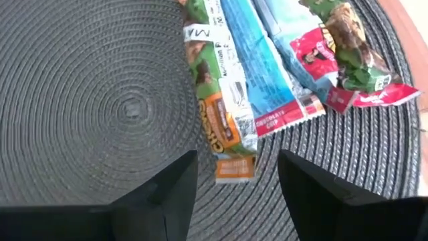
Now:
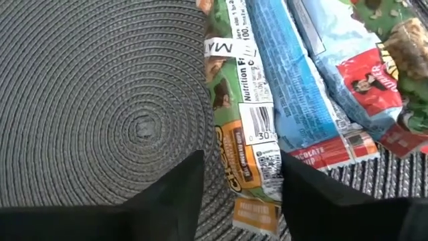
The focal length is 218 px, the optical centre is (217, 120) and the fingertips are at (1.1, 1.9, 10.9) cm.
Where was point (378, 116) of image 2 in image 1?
[321, 79]
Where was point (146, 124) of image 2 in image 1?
[133, 105]
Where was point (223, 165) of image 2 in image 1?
[206, 133]
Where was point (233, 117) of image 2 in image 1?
[214, 90]
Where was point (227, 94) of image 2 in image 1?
[207, 72]
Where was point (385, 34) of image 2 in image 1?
[326, 16]
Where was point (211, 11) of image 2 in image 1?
[189, 2]
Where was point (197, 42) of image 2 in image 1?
[173, 30]
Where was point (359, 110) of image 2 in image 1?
[308, 78]
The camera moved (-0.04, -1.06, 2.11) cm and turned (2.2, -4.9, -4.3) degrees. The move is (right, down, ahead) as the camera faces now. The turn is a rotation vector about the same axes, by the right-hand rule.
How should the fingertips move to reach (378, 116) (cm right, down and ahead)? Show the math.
Match in image 1: (321, 79)
Lens distortion: small
Corrected for the turn = (321, 79) rotated by (-2.2, 4.9, 4.3) degrees = (347, 95)
Disparity in x = 347 − 378 = -31 px
Pixels from centre = 347 − 217 = 130 px
Depth = (focal length × move right − pixels from centre × move ahead) / disparity = (218 × (-0.04) − 130 × 2.11) / (-31) = (-8.72 − 274.3) / (-31) = -283.02 / (-31) = 9.1 cm
Right of the camera ≈ 6.9 cm
Down from the camera ≈ -0.2 cm
Offset = (right, down, depth) − fingertips = (6.9, -0.2, 9.1) − (1.1, 1.9, 10.9) = (5.8, -2.1, -1.8) cm
Between the fingers? no
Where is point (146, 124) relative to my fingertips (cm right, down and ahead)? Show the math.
Match in image 1: (133, 105)
Lens distortion: small
Corrected for the turn = (133, 105) rotated by (-2.2, 4.9, 4.3) degrees = (155, 108)
Disparity in y = 108 − 124 = -16 px
Pixels from centre = 108 − 120 = -12 px
Depth = (focal length × move down − pixels from centre × move ahead) / disparity = (218 × (-1.06) − (-12) × 2.11) / (-16) = (-231.08 − (-25.32)) / (-16) = -205.76 / (-16) = 12.9 cm
Right of the camera = (x − centre x) × depth / focal length = (146 − 217) × 12.9 / 218 = -4.2 cm
Down from the camera = (y − centre y) × depth / focal length = (124 − 120) × 12.9 / 218 = 0.2 cm
Offset = (right, down, depth) − fingertips = (-4.2, 0.2, 12.9) − (1.1, 1.9, 10.9) = (-5.3, -1.7, 2.0) cm
Between the fingers? no
